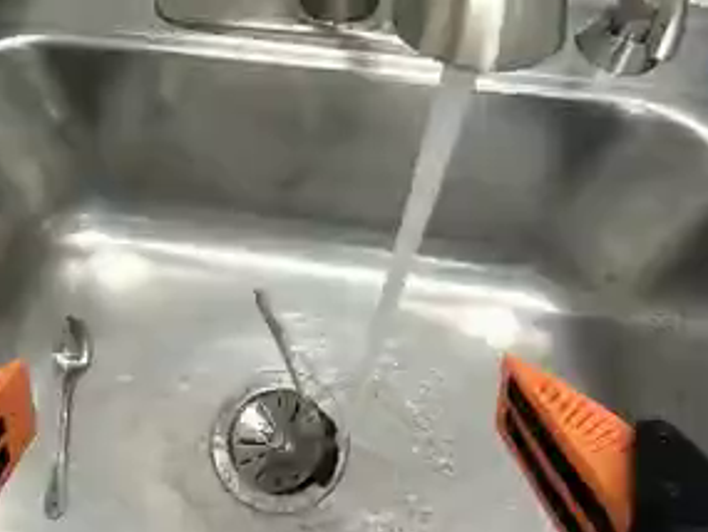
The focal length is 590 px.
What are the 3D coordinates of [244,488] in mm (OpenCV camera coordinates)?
(-88, 177, 467)

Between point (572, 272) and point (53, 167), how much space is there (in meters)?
0.444

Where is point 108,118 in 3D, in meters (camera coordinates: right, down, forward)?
(-0.194, -0.116, 0.437)

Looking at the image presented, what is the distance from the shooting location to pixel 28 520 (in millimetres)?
427

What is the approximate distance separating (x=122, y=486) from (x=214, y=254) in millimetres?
209

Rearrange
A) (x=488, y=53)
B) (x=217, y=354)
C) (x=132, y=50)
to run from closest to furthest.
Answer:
1. (x=488, y=53)
2. (x=132, y=50)
3. (x=217, y=354)

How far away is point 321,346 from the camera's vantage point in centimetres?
52.1

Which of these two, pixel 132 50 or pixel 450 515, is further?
pixel 450 515

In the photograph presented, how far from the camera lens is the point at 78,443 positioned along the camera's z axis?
45.8 cm

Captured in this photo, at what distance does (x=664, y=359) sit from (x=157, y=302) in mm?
398

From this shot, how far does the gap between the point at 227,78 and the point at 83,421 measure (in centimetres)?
30.2

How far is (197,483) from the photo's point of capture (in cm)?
46.4

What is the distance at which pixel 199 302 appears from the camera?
522 mm

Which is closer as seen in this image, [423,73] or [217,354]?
[423,73]

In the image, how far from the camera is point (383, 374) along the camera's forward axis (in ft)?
1.695

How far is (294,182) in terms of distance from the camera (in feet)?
1.586

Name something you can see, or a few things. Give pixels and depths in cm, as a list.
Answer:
- drain (276, 441): 48.7 cm

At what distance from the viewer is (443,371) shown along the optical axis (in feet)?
1.710
